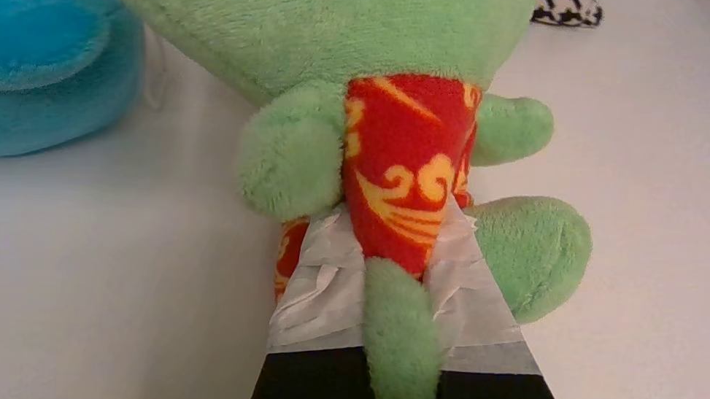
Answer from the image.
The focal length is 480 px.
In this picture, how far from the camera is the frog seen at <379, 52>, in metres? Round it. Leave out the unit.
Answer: 0.12
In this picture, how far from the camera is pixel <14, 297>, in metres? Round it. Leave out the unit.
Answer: 0.14
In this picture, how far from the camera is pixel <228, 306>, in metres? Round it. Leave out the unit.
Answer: 0.16
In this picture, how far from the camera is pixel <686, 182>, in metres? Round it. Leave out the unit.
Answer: 0.28
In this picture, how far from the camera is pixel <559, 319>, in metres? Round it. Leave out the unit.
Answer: 0.19
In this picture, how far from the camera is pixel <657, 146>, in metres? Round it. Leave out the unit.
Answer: 0.31
